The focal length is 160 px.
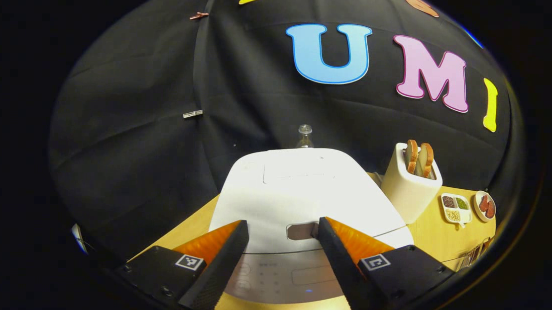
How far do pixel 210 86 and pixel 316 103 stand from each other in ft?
1.75

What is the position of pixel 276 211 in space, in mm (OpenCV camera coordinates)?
(0, 83, 194)

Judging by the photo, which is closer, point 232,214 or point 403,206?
point 232,214

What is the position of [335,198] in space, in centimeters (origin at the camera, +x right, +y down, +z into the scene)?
(8.3, 6.9, 20.3)

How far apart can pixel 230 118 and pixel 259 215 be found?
64.7cm

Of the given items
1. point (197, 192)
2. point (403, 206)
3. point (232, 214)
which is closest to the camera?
point (232, 214)

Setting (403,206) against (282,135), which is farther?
(282,135)

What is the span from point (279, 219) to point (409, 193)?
1.018 feet

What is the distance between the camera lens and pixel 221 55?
23.29 inches

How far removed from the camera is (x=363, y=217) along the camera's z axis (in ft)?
0.54

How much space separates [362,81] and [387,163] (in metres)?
0.37

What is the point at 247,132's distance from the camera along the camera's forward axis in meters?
0.73

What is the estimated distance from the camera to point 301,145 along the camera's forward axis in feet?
1.53

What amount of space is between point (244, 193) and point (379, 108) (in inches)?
20.49

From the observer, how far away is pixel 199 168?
815 mm

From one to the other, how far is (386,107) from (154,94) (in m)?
0.94

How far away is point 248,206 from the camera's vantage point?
0.20 meters

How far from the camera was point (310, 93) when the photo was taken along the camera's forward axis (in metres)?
0.53

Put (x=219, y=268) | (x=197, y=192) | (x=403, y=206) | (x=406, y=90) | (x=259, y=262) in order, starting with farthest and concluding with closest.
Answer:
(x=197, y=192) → (x=406, y=90) → (x=403, y=206) → (x=259, y=262) → (x=219, y=268)

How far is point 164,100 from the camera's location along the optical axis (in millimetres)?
565

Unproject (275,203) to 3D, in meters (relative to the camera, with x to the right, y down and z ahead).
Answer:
(-0.001, 0.075, 0.207)

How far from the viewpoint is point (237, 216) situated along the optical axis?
189 millimetres

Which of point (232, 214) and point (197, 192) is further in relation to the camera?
point (197, 192)
